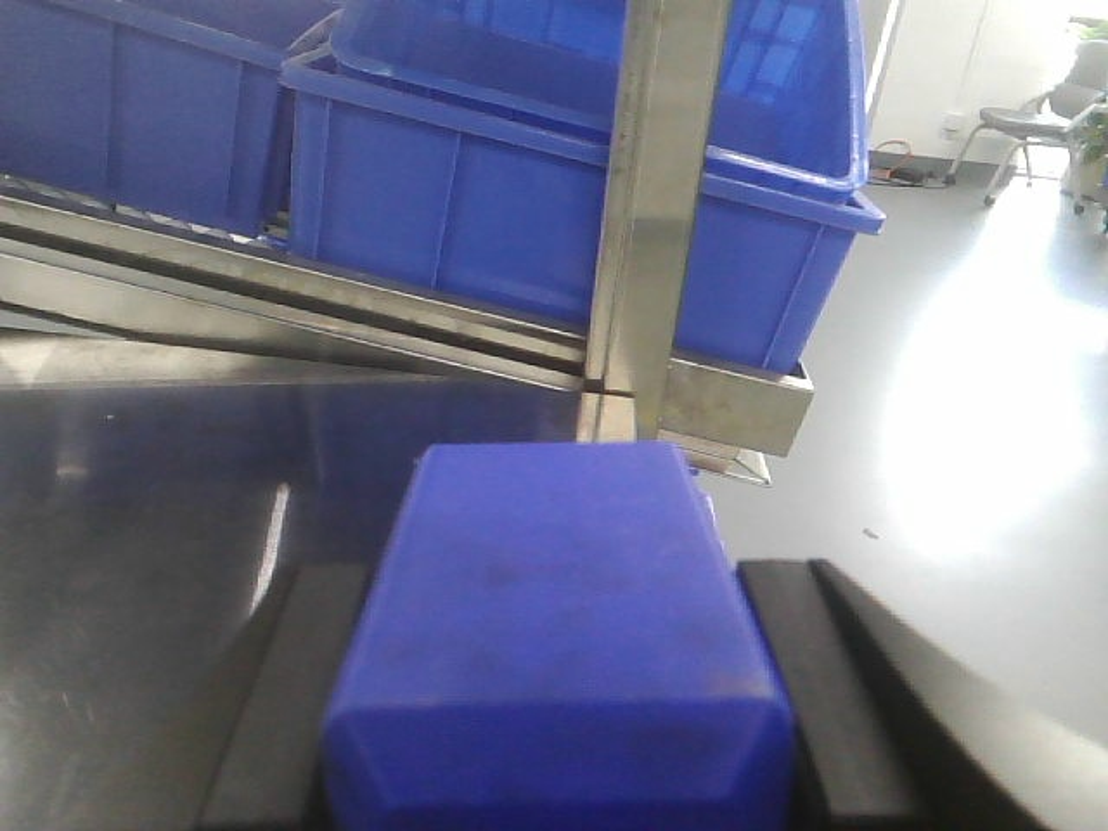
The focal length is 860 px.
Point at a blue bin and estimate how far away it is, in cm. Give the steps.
Pixel: (560, 667)
Endpoints: (354, 637), (760, 637)
Span in pixels = 760 - 354 = 406 px
Actual span ~ 4.0 cm
Distance = focal length * actual span / span in pixels = 860 * 4.0 / 406 = 8.5 cm
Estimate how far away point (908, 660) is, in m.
0.086
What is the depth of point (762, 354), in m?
0.721
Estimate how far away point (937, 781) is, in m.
0.073
